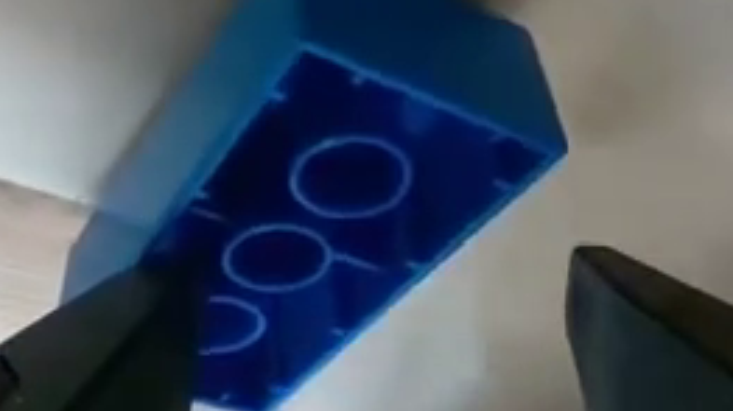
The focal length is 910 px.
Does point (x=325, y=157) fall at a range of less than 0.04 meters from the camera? No.
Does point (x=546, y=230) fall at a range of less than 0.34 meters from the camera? Yes.
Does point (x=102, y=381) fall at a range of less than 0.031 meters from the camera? No.
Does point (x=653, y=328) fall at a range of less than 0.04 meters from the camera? No.
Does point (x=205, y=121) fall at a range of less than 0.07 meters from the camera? No.
